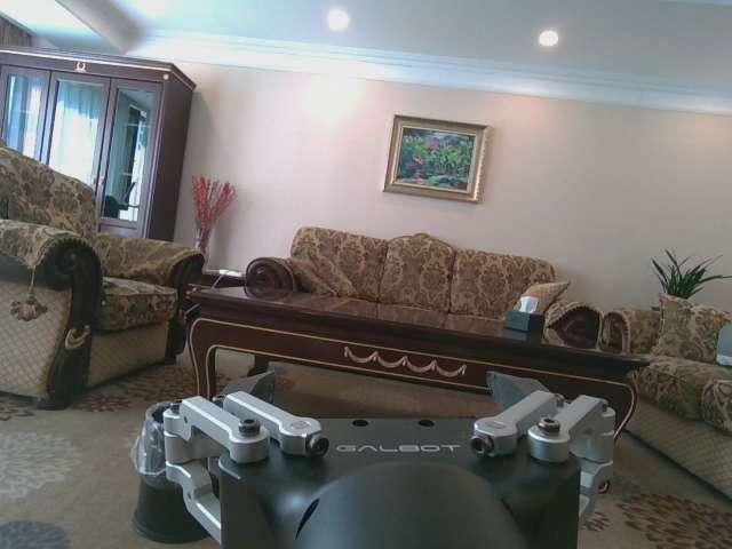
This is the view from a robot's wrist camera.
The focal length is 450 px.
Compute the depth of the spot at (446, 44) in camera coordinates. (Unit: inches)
139.2 in
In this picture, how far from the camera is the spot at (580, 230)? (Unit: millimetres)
3654 mm
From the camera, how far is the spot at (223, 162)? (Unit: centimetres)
394.9 cm
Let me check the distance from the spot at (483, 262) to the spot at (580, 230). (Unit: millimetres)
933 mm
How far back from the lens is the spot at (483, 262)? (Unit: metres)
3.433 m
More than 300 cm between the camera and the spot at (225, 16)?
Yes
